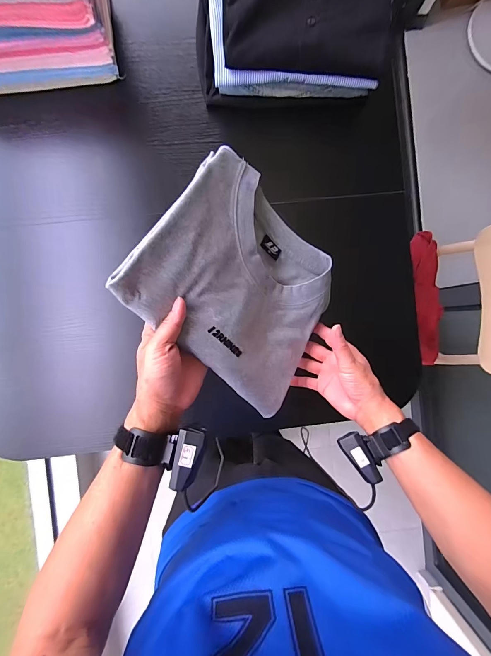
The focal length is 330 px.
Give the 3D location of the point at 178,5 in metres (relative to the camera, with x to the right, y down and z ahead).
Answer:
(-0.130, -0.623, 0.632)

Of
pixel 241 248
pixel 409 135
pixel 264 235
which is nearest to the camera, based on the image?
pixel 241 248

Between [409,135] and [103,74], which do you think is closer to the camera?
[103,74]

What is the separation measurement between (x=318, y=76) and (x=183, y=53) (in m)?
0.276

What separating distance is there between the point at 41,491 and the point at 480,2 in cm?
254.0

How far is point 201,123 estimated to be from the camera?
0.649m

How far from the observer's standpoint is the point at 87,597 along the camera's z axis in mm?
312

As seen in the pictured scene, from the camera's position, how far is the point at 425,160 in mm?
1758

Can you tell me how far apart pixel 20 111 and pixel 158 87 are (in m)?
0.290

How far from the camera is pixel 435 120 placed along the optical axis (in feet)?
5.329

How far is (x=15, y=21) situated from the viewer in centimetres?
50.1

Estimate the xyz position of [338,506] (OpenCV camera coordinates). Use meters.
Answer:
(0.143, 0.274, 0.501)

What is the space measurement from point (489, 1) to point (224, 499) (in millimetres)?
1998

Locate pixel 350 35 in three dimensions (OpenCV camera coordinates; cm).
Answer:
(17.9, -49.5, 55.3)

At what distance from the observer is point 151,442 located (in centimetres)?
35.4

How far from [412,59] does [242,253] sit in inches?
66.31

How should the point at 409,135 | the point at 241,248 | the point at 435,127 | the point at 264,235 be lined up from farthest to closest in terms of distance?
1. the point at 435,127
2. the point at 409,135
3. the point at 264,235
4. the point at 241,248

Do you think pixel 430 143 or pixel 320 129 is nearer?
pixel 320 129

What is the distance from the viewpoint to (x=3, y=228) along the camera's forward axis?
810mm

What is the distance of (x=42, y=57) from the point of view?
1.897 feet

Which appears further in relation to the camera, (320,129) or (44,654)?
(320,129)

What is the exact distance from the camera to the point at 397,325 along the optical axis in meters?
0.685

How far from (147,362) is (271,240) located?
25.7 cm
